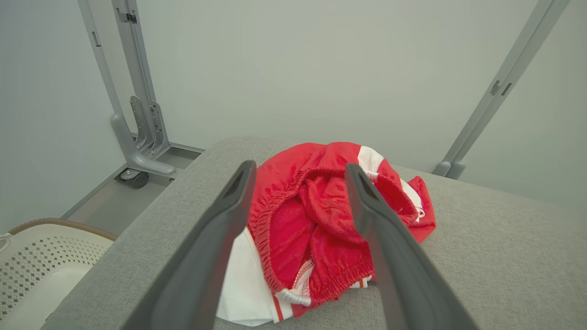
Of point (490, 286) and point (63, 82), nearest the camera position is point (490, 286).
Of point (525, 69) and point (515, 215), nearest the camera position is point (515, 215).
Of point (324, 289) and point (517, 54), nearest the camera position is point (324, 289).
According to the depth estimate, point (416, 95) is 56.7 centimetres from the camera.
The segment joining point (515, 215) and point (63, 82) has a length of 87.2 centimetres.
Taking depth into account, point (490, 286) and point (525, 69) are 56.3 centimetres apart.
